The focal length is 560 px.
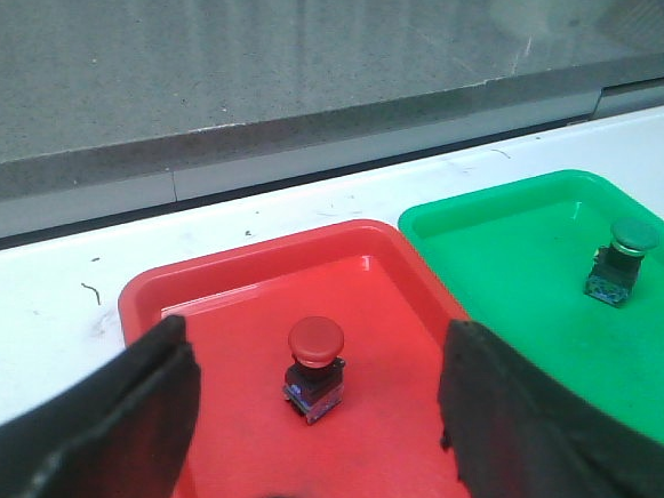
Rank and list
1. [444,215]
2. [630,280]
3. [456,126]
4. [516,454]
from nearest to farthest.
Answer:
[516,454]
[630,280]
[444,215]
[456,126]

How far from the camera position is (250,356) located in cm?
45.9

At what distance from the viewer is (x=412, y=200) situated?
2.056 ft

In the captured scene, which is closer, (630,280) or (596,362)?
(596,362)

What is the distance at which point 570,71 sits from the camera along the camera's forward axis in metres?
0.685

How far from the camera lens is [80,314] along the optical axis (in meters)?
0.490

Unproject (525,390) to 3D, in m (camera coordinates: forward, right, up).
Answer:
(0.086, 0.029, -0.021)

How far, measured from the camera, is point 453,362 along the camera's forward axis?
0.365 ft

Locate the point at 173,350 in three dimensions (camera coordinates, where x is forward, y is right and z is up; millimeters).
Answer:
(99, -28, -18)

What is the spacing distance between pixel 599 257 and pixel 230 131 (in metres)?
0.374

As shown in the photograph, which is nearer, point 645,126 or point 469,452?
point 469,452

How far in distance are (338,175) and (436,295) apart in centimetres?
23.9

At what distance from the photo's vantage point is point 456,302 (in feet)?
1.576

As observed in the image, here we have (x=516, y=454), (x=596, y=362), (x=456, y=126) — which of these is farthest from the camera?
(x=456, y=126)

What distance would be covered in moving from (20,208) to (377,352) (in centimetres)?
36.1

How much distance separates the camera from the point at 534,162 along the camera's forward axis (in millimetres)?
690

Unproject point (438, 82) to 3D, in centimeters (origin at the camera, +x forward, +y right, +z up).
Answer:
(64.0, 12.2, 19.1)

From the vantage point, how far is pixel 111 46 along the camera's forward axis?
67.9 centimetres

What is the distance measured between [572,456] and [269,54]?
2.207ft

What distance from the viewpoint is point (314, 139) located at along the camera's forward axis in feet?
1.997

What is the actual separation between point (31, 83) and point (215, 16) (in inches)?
10.74

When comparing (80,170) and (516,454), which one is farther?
(80,170)

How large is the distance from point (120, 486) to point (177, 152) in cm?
50.4
